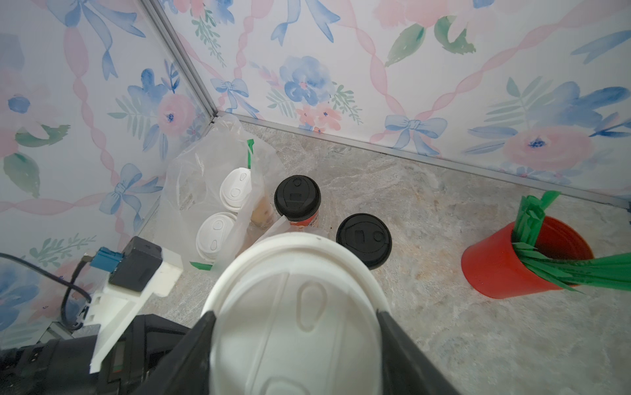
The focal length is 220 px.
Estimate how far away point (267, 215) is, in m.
0.519
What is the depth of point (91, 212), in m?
0.574
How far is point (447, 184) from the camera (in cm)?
57.7
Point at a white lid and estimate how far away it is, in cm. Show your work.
Pixel: (235, 190)
Edge pixels: (223, 180), (248, 194)
Span in pixels = √((248 − 223)² + (194 − 180)²) = 29 px
Actual span ≈ 5.7 cm
Depth = focal length × actual span ÷ span in pixels = 220 × 5.7 ÷ 29 = 43.2 cm
